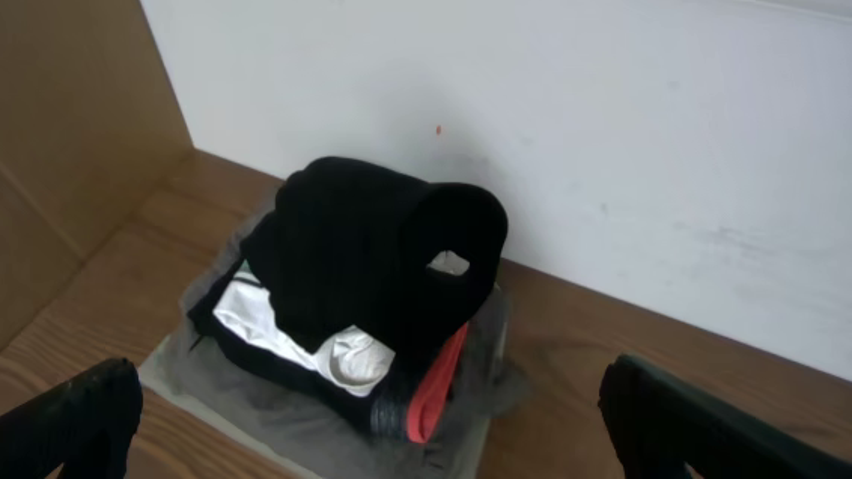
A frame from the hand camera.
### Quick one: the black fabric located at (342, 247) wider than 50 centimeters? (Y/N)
N

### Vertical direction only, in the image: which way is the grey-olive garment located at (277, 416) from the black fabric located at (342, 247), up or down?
down

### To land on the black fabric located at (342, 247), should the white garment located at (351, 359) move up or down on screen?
up

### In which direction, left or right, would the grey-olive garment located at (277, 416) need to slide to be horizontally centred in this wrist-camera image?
right

